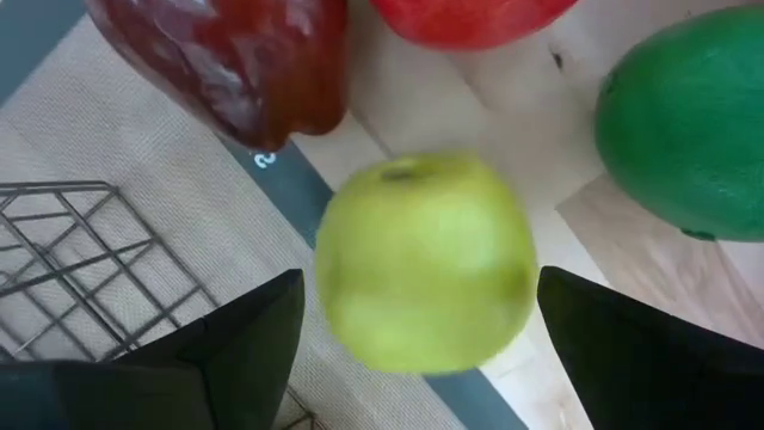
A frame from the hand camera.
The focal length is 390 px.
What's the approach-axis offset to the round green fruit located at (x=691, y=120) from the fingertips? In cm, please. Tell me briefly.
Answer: About 1.3 cm along the axis.
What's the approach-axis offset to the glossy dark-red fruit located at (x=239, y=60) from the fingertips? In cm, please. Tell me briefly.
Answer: About 1.7 cm along the axis.
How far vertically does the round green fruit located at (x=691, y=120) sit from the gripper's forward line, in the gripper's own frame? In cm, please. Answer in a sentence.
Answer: Offset is 4.5 cm up.
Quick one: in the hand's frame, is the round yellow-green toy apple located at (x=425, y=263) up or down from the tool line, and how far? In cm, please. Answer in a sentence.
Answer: Moving 0.7 cm up aligns it.
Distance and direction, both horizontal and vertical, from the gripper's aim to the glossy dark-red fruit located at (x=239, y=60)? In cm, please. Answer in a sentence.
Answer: Slide 5.0 cm to the left and 6.0 cm up.
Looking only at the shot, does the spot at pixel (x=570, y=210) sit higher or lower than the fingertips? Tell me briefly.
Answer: In the shot, the spot at pixel (x=570, y=210) appears higher than the fingertips.
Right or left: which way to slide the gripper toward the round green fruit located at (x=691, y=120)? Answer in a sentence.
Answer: Pretty sure it's right.
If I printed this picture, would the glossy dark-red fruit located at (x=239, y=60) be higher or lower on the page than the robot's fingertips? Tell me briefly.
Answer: In the picture, the glossy dark-red fruit located at (x=239, y=60) appears higher than the robot's fingertips.
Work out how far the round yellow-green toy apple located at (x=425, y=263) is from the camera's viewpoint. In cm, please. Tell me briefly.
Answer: Roughly 10.8 cm.
